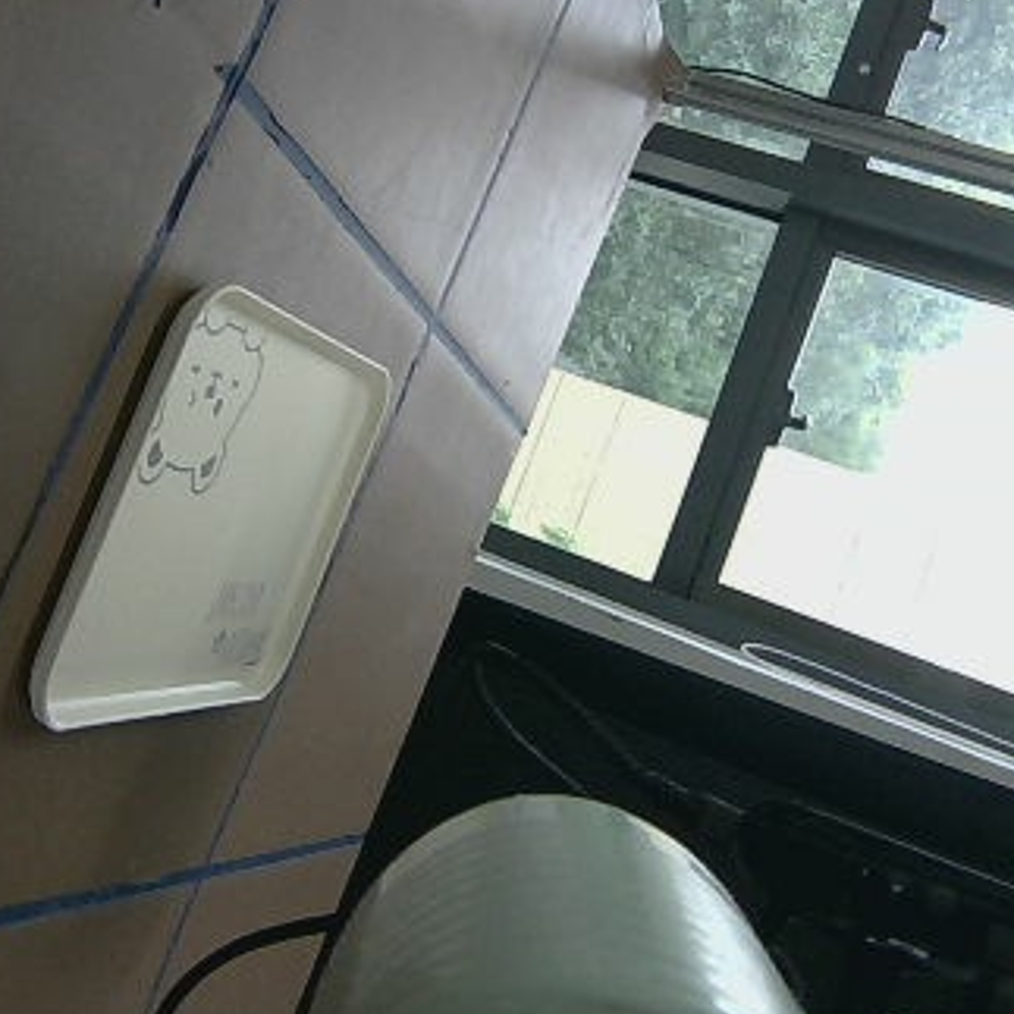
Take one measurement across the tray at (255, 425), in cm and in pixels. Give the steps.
Actual span ~ 22.2 cm
Edge pixels: (140, 716), (297, 322)
Span in pixels = sqrt((297 - 140)**2 + (716 - 322)**2) = 424 px
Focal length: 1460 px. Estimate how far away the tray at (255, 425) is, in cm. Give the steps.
Distance from the camera = focal length * actual span / span in pixels = 1460 * 22.2 / 424 = 76.4 cm
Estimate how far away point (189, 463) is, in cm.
73.0
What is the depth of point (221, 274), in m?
0.697
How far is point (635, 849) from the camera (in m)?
0.180
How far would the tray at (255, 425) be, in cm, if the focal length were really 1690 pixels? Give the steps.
Distance from the camera = focal length * actual span / span in pixels = 1690 * 22.2 / 424 = 88.5 cm
